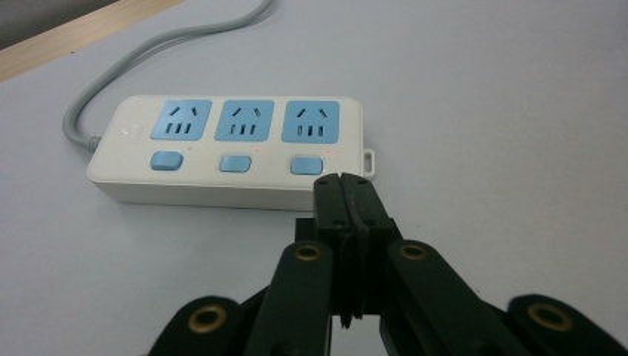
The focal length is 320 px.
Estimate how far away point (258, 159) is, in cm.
18.8
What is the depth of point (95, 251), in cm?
19.6
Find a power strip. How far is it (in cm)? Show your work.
Position in the image: (208, 152)
Edges: (95, 153), (372, 153)
Size in the image = 372 − 95 = 277 px
Real size ≈ 17.6 cm
Depth = focal length × real size / size in the image = 320 × 17.6 / 277 = 20.3 cm
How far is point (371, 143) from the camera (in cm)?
22.6
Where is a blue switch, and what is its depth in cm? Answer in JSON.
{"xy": [305, 166], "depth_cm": 18.4}
